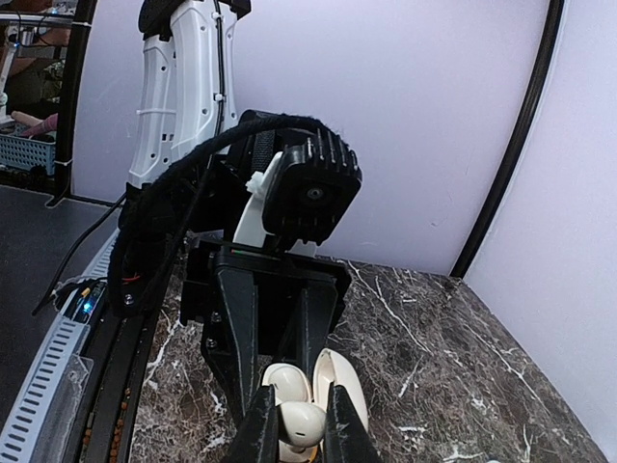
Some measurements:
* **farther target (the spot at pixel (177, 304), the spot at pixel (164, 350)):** the spot at pixel (177, 304)
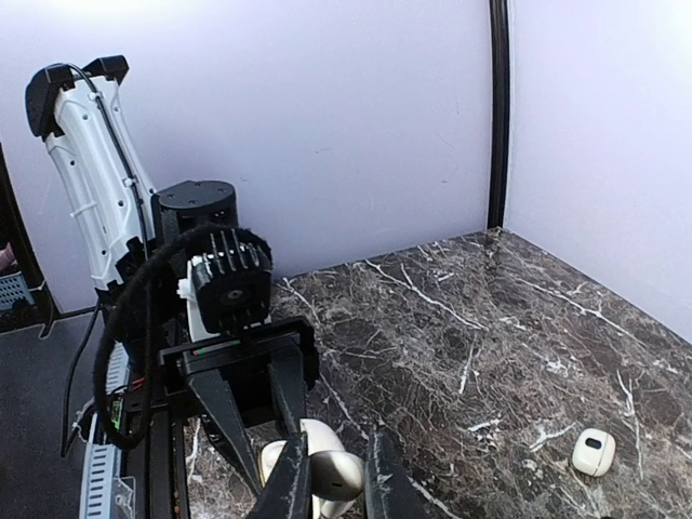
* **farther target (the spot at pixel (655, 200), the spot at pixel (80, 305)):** the spot at pixel (80, 305)
